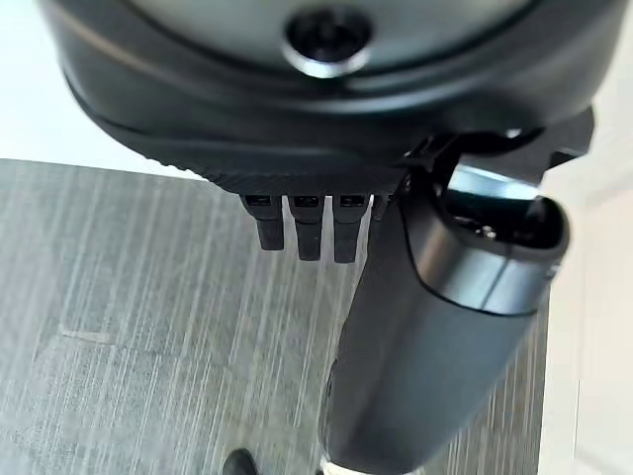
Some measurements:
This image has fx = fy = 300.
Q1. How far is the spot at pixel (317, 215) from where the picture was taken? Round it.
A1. around 14 cm

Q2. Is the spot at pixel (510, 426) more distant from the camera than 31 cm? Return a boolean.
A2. true

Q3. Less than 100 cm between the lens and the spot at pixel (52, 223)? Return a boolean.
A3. true

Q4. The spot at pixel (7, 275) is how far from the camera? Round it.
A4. around 68 cm

